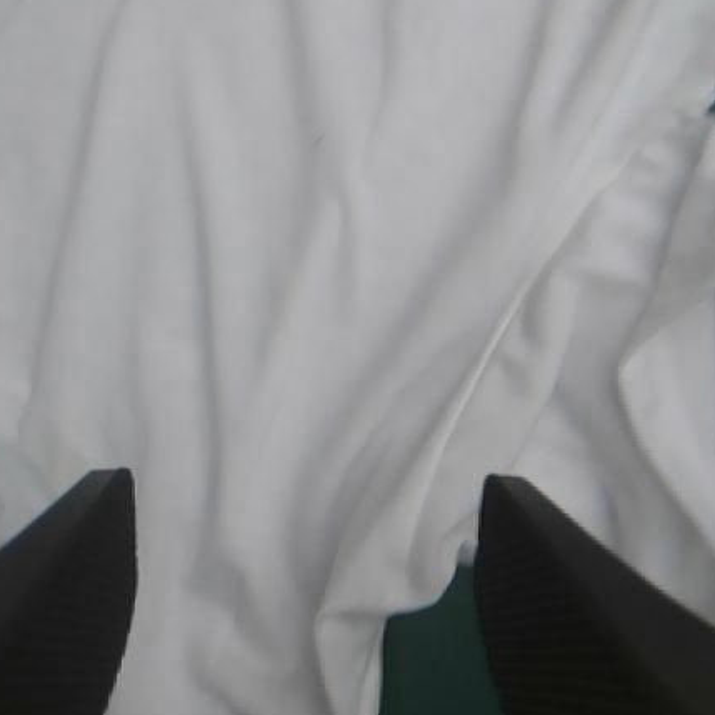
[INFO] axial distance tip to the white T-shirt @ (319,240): 0.192 m.
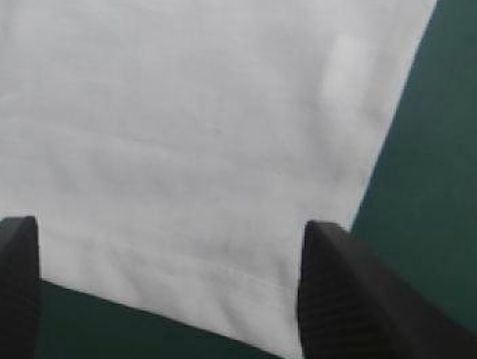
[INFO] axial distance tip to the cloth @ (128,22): 0.111 m.
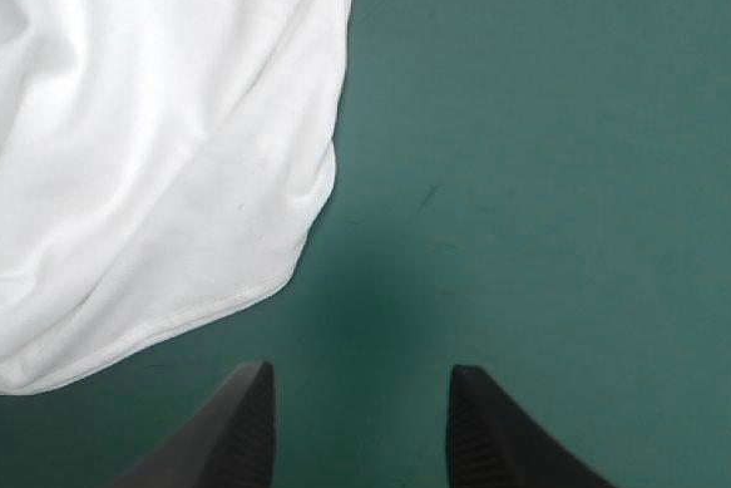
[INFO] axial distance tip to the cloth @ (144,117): 0.163 m.
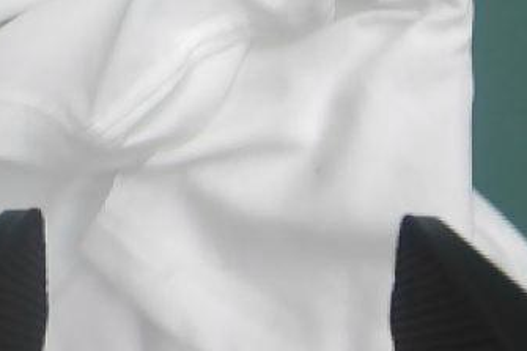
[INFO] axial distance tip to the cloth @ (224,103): 0.164 m.
